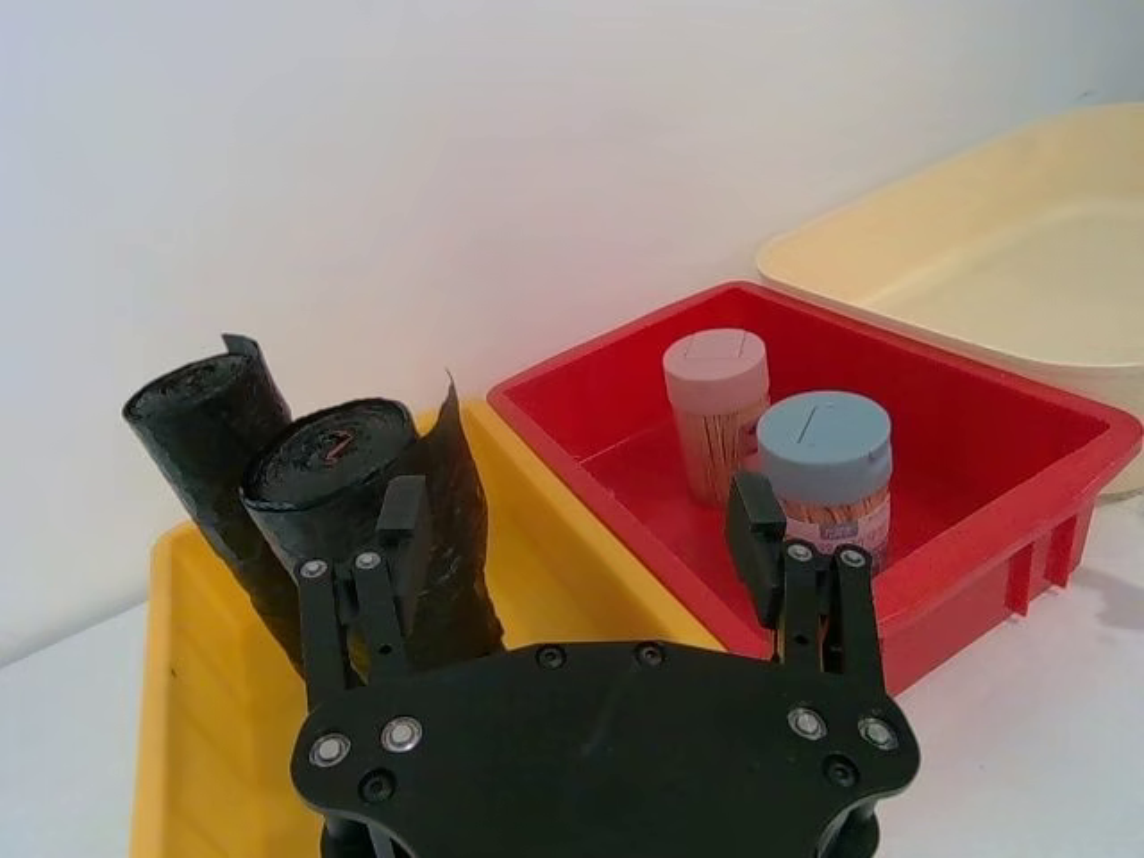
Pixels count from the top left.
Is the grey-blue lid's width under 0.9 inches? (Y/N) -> N.
